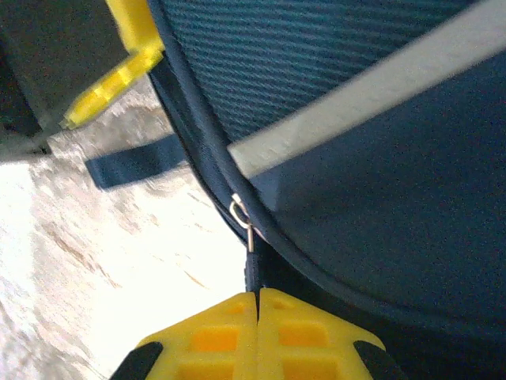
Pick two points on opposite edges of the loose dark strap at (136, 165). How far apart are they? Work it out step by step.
Real span ≈ 2.3 cm
Edge pixels: (131, 148), (141, 179)
Apparent span = √((141 - 131)² + (179 - 148)²) = 33 px
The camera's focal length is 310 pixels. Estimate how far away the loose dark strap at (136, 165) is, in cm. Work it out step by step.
Distance from the camera = focal length × real span / apparent span = 310 × 2.3 / 33 = 21.6 cm
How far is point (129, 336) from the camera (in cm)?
25.7
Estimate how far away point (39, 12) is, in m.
0.090
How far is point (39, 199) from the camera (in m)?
0.304
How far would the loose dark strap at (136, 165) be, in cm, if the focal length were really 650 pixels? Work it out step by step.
Distance from the camera = focal length × real span / apparent span = 650 × 2.3 / 33 = 45.3 cm
